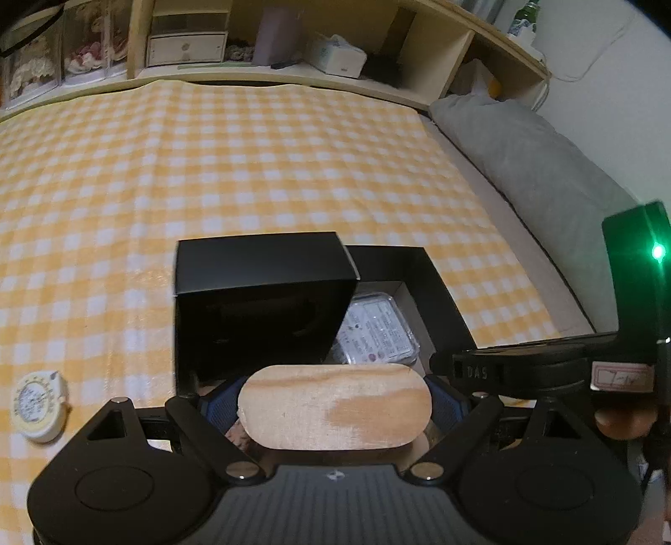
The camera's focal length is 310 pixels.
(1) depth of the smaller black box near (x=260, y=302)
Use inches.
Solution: Its depth is about 6.9 in.
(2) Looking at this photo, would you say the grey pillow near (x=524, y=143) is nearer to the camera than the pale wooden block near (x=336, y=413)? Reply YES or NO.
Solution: NO
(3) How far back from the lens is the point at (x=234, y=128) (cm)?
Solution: About 41.1 cm from the camera.
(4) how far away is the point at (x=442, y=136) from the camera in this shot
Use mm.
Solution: 640 mm.
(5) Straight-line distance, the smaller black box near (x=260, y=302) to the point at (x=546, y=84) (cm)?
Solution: Estimated: 111.1 cm.
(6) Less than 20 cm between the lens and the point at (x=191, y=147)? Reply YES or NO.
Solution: NO
